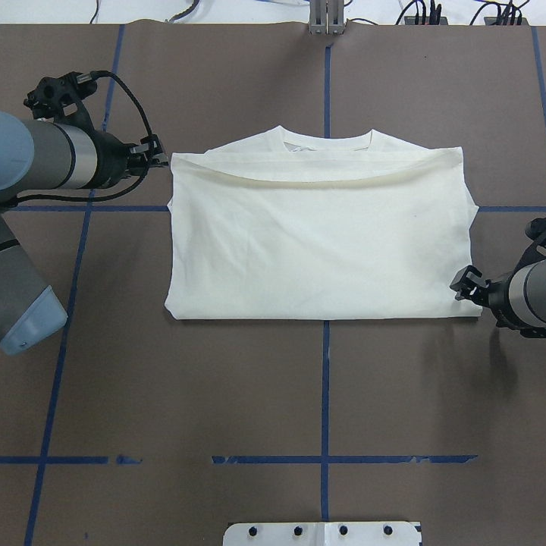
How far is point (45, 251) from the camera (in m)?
0.863
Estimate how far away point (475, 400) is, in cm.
79.1
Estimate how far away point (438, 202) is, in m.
0.889
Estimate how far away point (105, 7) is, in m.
1.192
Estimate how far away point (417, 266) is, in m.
0.842
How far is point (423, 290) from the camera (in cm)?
82.1
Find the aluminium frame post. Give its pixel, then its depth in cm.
(326, 17), 99.1 cm
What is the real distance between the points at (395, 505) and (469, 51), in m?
0.822
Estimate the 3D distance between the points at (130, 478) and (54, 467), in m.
0.109
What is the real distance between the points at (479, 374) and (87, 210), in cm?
69.4
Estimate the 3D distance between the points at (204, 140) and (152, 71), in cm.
18.7
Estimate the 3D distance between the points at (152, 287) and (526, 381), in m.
0.600
